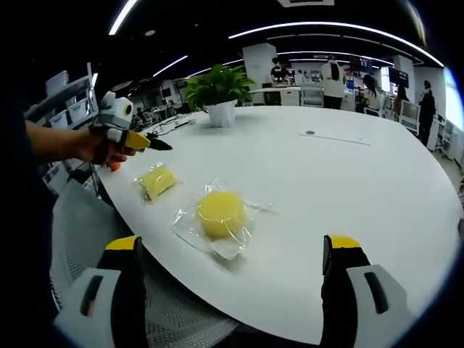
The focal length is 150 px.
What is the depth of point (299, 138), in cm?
51.2
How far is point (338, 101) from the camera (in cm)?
205.8
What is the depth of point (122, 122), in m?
0.251
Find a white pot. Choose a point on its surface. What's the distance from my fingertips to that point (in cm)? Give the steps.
Where the fingertips would meet: pixel (245, 233), depth ≈ 12.8 cm
White pot: pixel (222, 115), depth ≈ 74.1 cm
Forward = object depth - fingertip depth = 74.1 - 12.8 = 61.3 cm
Right of the fingertips ≈ -6.6 cm
Down from the fingertips ≈ -33.8 cm
Total distance = √(forward² + right² + down²) = √(61.3² + (-6.6)² + (-33.8)²) = 70.3 cm
